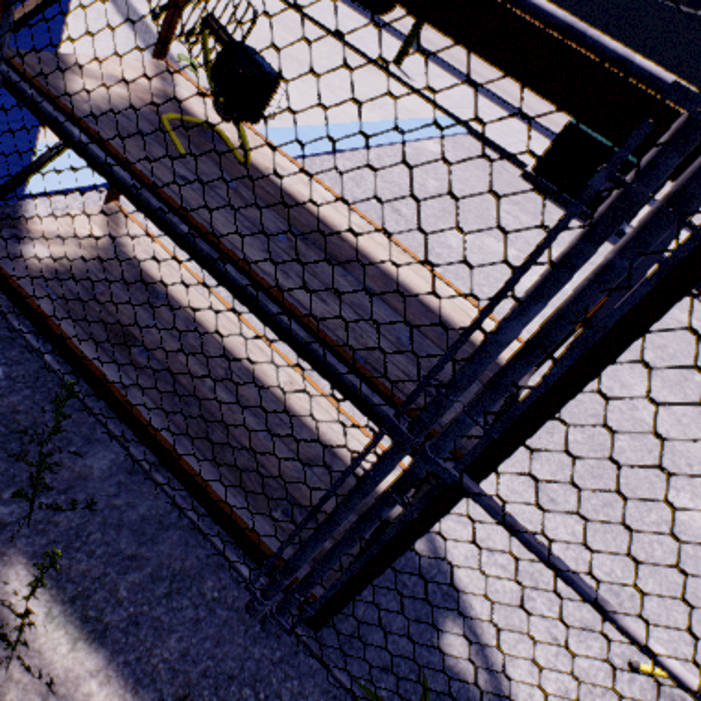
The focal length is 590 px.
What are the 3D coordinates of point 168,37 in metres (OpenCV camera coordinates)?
(-0.98, -1.69, 2.94)

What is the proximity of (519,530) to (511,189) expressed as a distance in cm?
840

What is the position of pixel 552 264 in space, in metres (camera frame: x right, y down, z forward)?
(0.45, -0.20, 1.38)

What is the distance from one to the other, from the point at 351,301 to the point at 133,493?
1.19m

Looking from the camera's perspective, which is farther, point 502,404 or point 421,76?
point 421,76

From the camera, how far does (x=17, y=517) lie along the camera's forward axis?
6.81 feet

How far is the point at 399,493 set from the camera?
180cm

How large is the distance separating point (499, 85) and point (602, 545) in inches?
727

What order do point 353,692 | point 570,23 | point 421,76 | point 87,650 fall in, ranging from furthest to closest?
point 421,76, point 353,692, point 87,650, point 570,23

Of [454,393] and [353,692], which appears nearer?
[454,393]

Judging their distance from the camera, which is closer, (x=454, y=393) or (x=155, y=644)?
(x=454, y=393)

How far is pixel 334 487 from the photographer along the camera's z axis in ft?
6.25

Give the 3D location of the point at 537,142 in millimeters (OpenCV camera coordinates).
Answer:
(3889, -4454, 12670)

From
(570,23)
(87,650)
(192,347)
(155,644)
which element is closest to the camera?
(570,23)

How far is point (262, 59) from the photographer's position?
7.75ft

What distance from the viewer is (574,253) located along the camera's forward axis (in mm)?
1350

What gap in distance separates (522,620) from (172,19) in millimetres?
3493

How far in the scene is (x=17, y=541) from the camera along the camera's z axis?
6.65 feet

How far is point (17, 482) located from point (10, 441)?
184 millimetres

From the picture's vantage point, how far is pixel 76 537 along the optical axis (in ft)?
7.05

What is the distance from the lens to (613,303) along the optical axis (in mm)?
2031

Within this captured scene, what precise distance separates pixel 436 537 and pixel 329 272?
1.59 m

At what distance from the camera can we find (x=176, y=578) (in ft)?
7.40
